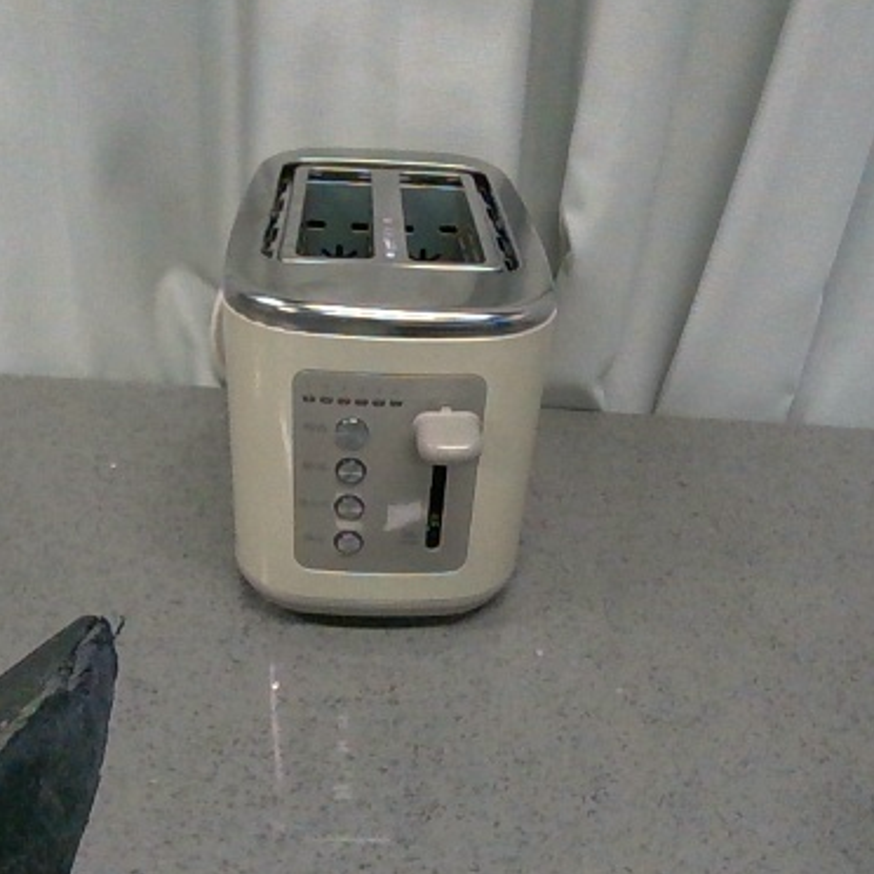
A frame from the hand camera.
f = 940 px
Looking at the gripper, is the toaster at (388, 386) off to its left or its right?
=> left
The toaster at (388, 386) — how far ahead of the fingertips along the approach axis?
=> 29 cm
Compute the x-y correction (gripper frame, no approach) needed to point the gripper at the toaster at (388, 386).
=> left 2 cm, down 10 cm
